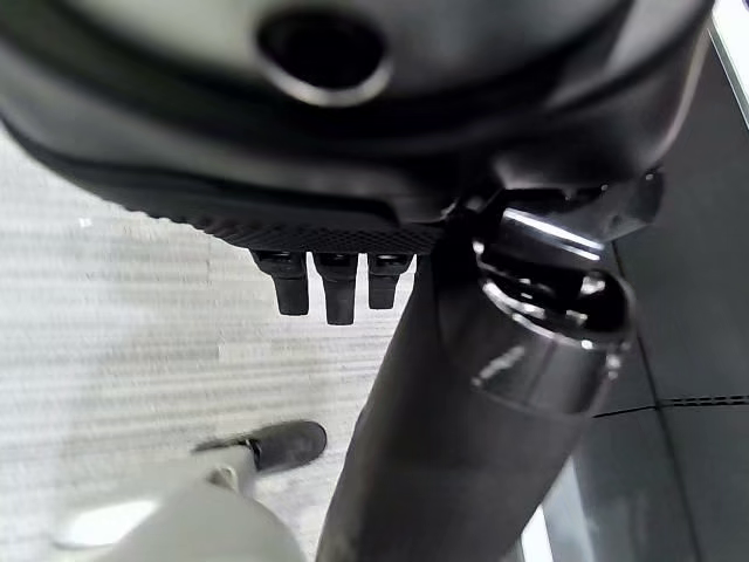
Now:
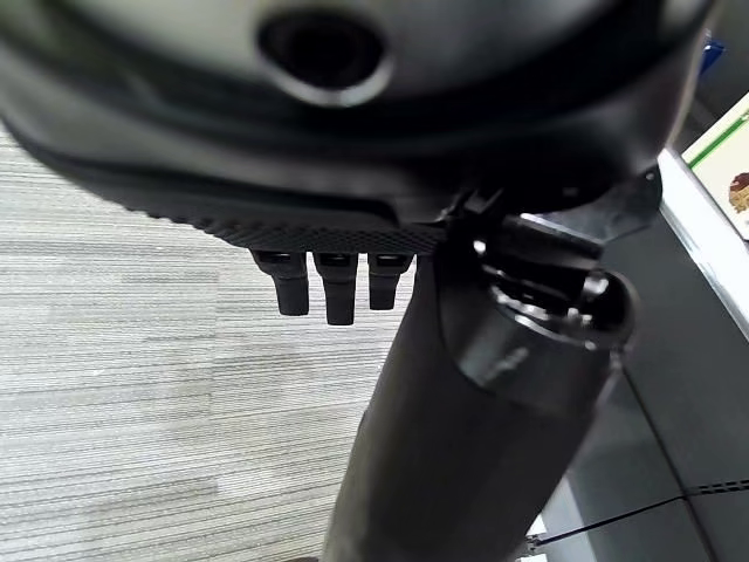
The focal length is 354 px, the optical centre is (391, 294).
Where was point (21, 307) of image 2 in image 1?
out of view
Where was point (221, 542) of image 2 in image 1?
[221, 401]
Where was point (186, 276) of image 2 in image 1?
hidden
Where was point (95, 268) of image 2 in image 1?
hidden
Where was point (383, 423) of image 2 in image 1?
on the gripper
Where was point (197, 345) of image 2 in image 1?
hidden
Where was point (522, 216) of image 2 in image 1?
moved
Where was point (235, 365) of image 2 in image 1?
hidden
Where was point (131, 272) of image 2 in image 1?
hidden
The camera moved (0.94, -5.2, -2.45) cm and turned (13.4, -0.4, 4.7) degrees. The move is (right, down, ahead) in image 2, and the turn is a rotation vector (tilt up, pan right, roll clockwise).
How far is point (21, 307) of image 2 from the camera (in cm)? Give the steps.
In image 1: out of view, so can't triangulate
Estimated depth ≈ 55.5 cm
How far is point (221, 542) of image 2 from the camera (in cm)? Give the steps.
In image 1: (221, 401)
Lens distortion: small
Without the rotation = (221, 401) rotated by (-13.4, 0.4, -4.7) degrees = (219, 515)
Disparity in y = 515 − 542 = -27 px
Pixels from centre = 515 − 294 = 221 px
Depth = (focal length × move down − pixels from centre × move ahead) / disparity = (354 × (-5.2) − 221 × (-2.45)) / (-27) = (-1840.8 − (-541.45)) / (-27) = -1299.35 / (-27) = 48.1 cm
